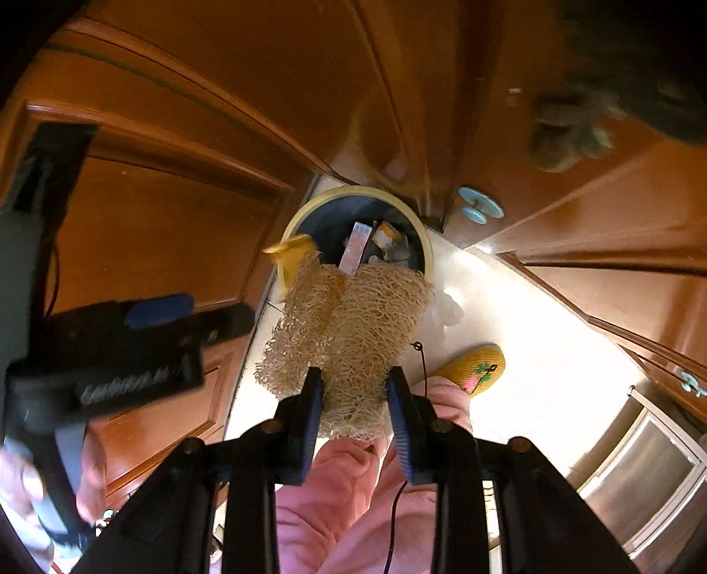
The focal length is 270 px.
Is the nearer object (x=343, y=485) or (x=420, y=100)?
(x=420, y=100)

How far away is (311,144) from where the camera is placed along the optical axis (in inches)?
11.85

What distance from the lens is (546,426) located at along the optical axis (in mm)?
557

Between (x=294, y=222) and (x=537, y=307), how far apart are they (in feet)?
1.812

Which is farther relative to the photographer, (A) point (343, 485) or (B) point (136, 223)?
(A) point (343, 485)

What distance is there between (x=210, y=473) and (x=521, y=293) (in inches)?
25.17

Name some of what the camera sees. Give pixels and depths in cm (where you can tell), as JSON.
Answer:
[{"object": "steel appliance", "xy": [645, 468]}, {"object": "tan loofah", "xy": [349, 326], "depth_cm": 12.4}, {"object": "bin", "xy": [426, 251], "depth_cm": 36.0}, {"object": "wrapper", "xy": [291, 260]}]

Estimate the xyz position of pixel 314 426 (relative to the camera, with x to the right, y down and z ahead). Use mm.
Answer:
(-15, 46, 93)

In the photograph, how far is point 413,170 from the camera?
215 mm

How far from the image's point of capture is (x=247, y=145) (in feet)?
1.120

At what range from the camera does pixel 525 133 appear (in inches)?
2.67

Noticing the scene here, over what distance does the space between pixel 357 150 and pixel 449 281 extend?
406mm

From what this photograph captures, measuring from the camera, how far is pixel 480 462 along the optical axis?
0.063 m

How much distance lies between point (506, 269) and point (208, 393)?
78.4cm

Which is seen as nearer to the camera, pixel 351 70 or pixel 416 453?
pixel 416 453

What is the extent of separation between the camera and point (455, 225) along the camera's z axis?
12.35 inches

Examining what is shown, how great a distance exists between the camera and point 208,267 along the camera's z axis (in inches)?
16.53

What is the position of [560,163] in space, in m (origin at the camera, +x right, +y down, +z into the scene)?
(0.074, -0.050, 0.066)
